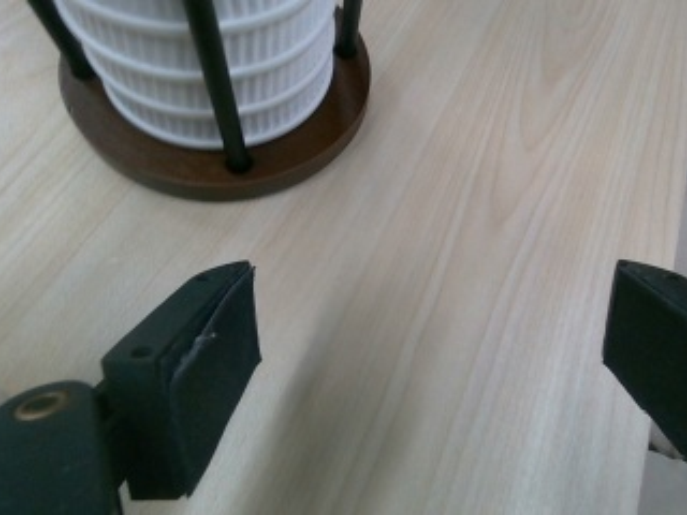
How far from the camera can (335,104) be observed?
6.62 inches

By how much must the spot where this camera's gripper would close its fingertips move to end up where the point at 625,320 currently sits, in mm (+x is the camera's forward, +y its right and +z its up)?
(-28, 33, -5)

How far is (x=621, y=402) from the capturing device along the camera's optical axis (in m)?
0.15

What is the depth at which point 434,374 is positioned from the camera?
145 millimetres

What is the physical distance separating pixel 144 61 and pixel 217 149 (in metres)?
0.04

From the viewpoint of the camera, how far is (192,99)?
0.13m

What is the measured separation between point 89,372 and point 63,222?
0.164 feet

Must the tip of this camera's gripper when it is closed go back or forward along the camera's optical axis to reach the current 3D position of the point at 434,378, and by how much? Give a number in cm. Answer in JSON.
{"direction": "forward", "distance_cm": 3.2}

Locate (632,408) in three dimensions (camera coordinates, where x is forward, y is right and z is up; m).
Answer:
(0.145, 0.096, -0.050)

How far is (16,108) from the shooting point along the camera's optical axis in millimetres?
170

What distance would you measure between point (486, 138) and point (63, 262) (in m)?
0.16

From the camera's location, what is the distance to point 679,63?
0.710 ft

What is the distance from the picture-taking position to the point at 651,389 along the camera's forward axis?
77 mm

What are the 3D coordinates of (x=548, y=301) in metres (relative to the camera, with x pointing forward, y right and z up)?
(0.158, 0.072, -0.016)

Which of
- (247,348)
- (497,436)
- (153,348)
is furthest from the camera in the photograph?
(497,436)

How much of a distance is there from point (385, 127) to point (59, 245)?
0.12 m

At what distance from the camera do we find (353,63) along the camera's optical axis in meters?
0.18

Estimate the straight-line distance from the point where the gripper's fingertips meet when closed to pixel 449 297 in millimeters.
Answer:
47

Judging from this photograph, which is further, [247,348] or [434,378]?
[434,378]

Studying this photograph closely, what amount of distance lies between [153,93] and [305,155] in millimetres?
49

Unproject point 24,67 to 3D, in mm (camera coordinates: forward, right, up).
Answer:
(178, -114, 68)

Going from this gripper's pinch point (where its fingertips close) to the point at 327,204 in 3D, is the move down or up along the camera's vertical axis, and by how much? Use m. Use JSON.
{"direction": "up", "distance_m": 0.026}

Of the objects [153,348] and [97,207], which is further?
[97,207]

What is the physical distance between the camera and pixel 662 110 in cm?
20.2

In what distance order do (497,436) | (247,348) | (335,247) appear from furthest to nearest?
(335,247)
(497,436)
(247,348)

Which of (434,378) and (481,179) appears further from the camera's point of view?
(481,179)
